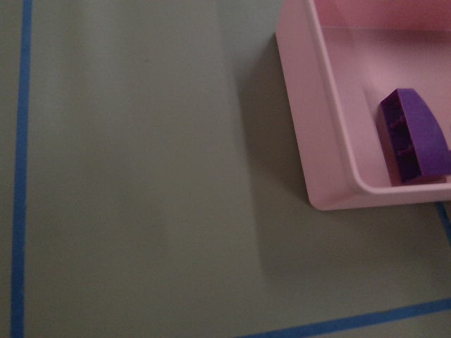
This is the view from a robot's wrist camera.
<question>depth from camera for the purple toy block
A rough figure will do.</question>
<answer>Maybe 318 millimetres.</answer>
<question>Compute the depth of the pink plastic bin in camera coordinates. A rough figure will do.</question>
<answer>It's 375 millimetres away.</answer>
